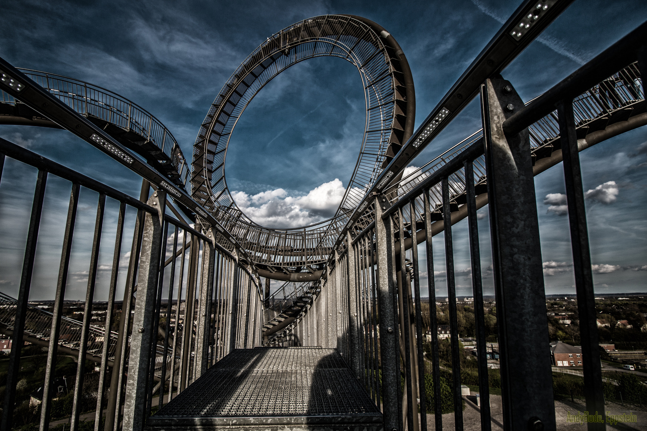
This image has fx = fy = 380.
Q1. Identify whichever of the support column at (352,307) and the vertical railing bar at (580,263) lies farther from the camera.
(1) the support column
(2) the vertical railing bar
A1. 1

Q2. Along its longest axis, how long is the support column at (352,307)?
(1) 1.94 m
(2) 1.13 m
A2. 2

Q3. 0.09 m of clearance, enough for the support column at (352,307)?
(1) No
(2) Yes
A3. 2

